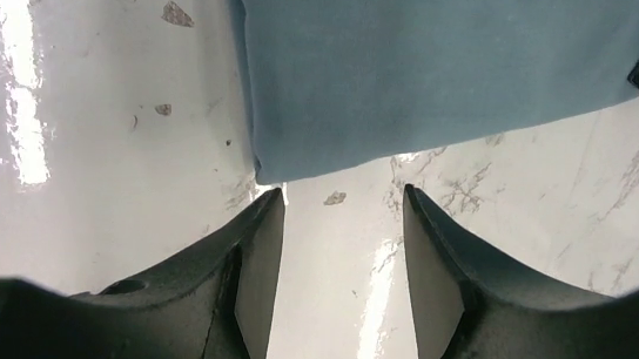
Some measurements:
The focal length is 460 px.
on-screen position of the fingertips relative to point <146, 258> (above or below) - above
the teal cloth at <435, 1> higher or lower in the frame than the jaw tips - higher
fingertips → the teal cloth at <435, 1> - 8.1 cm
